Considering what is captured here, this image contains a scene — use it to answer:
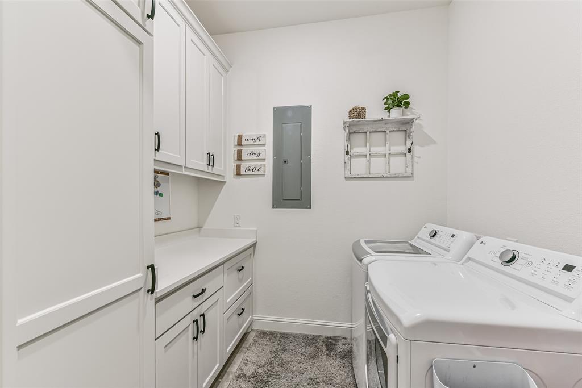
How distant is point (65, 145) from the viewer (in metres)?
0.68

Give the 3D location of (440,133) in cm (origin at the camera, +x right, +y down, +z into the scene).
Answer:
(122, -49, 201)

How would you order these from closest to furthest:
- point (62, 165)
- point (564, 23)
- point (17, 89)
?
point (17, 89) → point (62, 165) → point (564, 23)

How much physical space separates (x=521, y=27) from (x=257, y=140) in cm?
181

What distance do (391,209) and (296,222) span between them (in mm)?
821

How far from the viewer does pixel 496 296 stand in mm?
824

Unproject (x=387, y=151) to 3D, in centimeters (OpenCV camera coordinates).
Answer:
(81, -35, 205)

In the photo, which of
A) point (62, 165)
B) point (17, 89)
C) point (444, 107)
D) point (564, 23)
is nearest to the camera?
point (17, 89)

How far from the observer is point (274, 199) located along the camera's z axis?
2.24 metres

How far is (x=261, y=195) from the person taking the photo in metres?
2.28

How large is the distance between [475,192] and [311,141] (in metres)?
1.26

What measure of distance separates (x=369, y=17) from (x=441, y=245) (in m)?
1.93

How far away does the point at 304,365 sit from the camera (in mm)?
1777

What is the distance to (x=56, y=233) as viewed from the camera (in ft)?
2.14

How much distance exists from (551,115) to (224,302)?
201 cm

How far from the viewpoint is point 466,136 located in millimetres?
1723

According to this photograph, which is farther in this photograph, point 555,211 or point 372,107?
point 372,107

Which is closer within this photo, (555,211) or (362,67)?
(555,211)

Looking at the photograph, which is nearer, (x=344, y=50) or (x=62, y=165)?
(x=62, y=165)

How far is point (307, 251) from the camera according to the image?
2.20m

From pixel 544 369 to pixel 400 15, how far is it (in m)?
2.42

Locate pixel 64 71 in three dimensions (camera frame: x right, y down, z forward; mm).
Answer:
(-617, -333, 671)

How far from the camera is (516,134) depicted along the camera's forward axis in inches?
49.6
